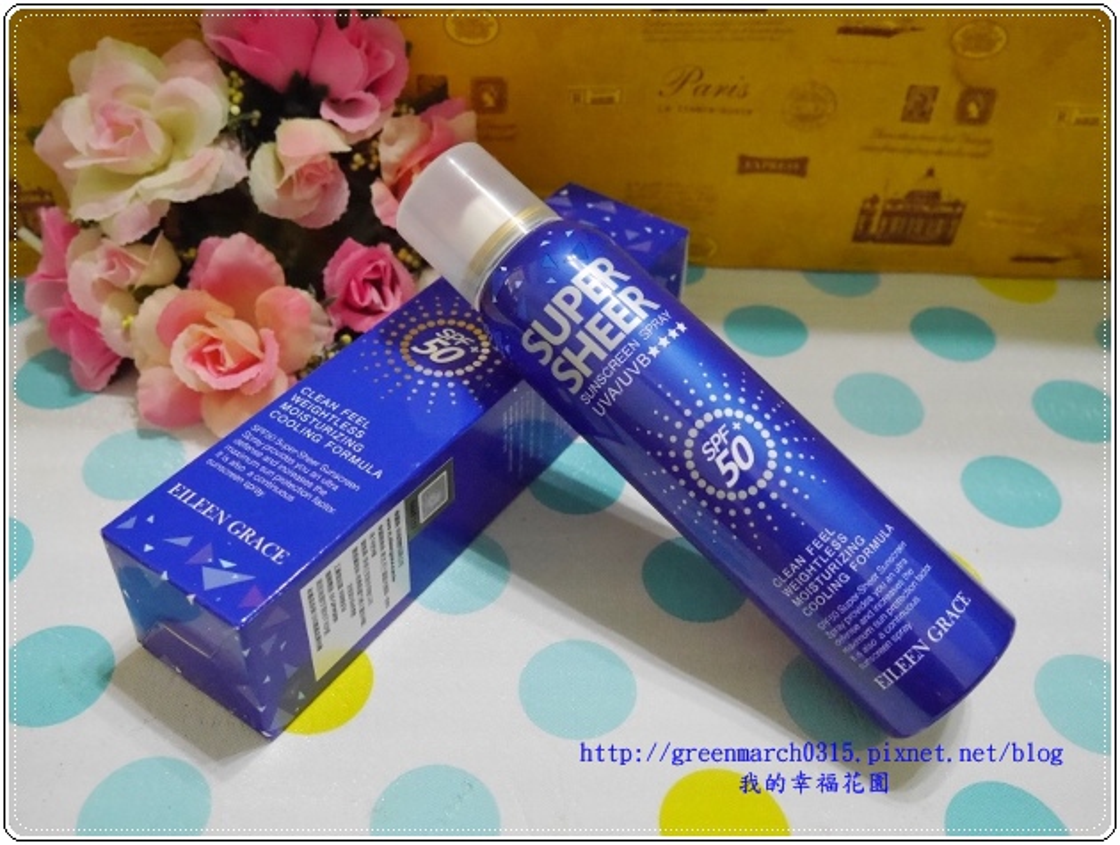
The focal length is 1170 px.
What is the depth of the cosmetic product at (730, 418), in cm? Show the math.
Endpoints: (423, 169), (971, 694)
Physical size ~ 20.3 cm
Size in pixels = sqrt((971 - 423)**2 + (694 - 169)**2) = 759 px
Distance from the camera = focal length * physical size / size in pixels = 1170 * 20.3 / 759 = 31.3 cm
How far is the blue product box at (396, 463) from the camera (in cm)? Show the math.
Endpoints: (158, 660), (619, 202)
Physical size ~ 19.8 cm
Size in pixels = sqrt((619 - 158)**2 + (660 - 202)**2) = 650 px
Distance from the camera = focal length * physical size / size in pixels = 1170 * 19.8 / 650 = 35.6 cm
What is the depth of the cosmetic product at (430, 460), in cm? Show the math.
Endpoints: (160, 659), (628, 205)
Physical size ~ 19.8 cm
Size in pixels = sqrt((628 - 160)**2 + (659 - 205)**2) = 652 px
Distance from the camera = focal length * physical size / size in pixels = 1170 * 19.8 / 652 = 35.5 cm
